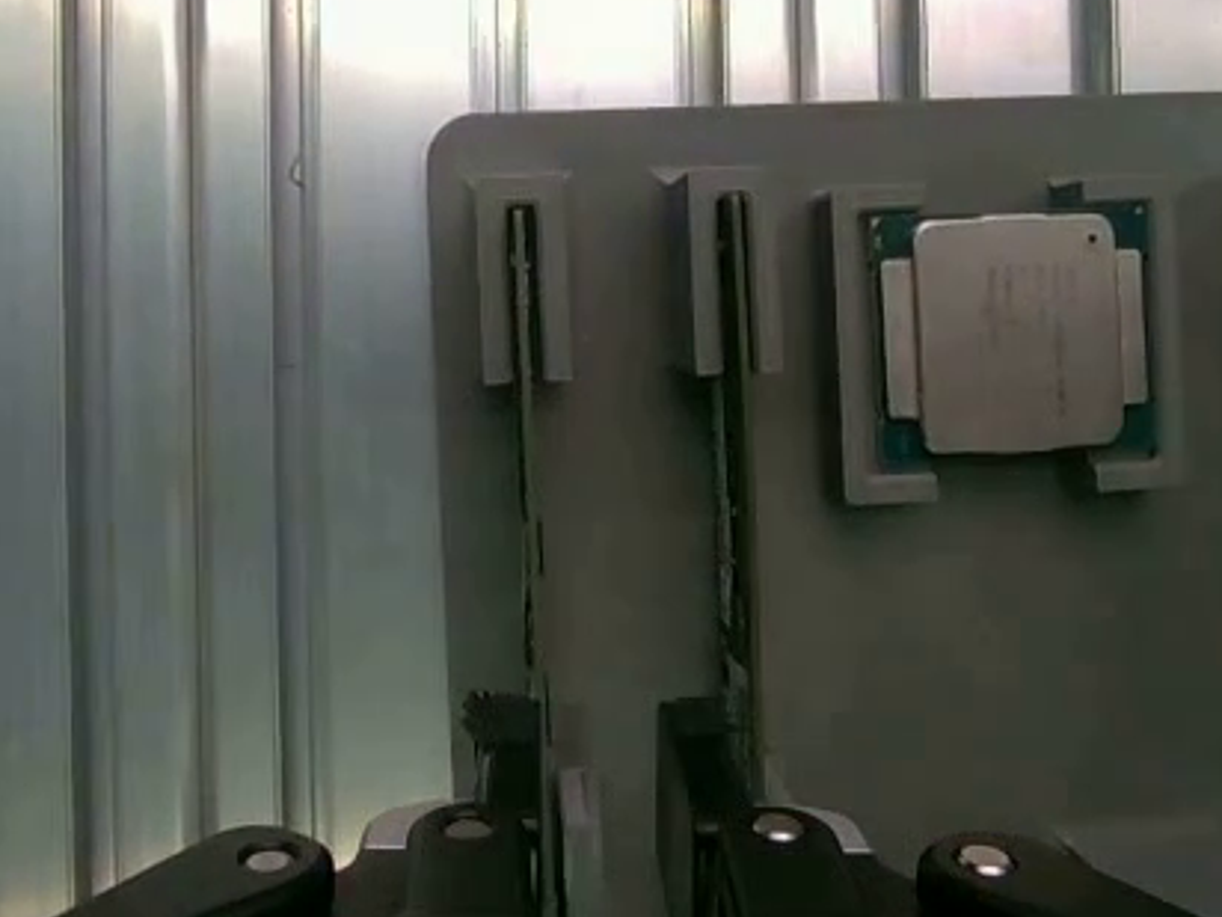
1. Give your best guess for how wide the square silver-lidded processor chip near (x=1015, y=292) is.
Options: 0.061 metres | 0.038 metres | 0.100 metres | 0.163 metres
0.038 metres
